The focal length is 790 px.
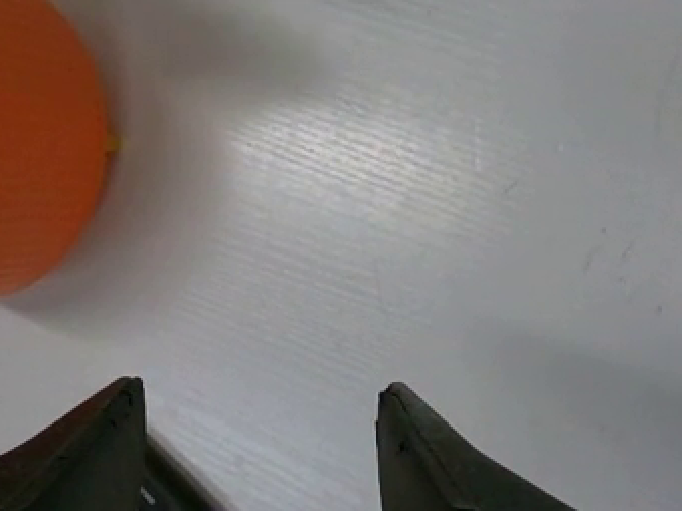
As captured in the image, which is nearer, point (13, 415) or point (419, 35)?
point (419, 35)

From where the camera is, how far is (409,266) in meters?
0.309

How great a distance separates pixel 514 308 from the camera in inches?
11.71

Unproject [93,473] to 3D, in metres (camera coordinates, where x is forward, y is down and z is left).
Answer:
(0.110, 0.031, 0.036)

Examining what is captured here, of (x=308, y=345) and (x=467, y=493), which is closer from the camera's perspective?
(x=467, y=493)

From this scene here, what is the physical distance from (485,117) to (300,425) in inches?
5.64

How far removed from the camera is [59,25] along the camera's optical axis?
29.6 cm

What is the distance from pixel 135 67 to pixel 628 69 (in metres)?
0.198

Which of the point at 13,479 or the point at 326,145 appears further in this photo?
the point at 326,145

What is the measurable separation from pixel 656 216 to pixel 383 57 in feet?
0.378

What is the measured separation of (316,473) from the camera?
12.82 inches

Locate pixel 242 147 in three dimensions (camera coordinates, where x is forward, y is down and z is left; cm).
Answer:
(32.8, -4.4, 4.1)

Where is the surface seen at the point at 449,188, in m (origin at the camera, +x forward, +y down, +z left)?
(0.303, -0.025, -0.040)

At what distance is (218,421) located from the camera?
339 mm

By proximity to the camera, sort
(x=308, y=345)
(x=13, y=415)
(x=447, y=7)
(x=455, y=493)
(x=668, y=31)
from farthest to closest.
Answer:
(x=13, y=415)
(x=308, y=345)
(x=447, y=7)
(x=668, y=31)
(x=455, y=493)

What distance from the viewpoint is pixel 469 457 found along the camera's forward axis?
104 mm

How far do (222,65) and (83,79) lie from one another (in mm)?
58

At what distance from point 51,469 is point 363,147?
0.232 metres

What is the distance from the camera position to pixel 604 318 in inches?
11.33

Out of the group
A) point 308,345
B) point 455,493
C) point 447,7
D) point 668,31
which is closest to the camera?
point 455,493

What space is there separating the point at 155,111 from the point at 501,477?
278 millimetres

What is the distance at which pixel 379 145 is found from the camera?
1.018 ft

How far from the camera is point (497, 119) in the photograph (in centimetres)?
29.6
